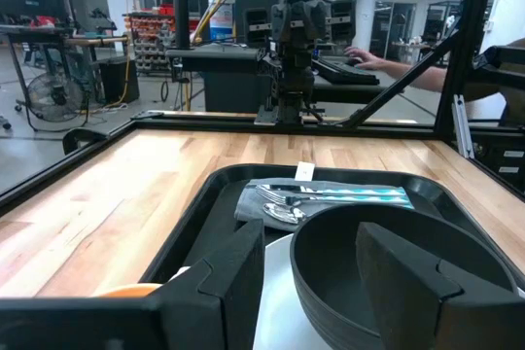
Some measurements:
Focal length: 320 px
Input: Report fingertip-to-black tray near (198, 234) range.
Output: 12.6in
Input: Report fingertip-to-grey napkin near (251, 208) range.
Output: 12.0in
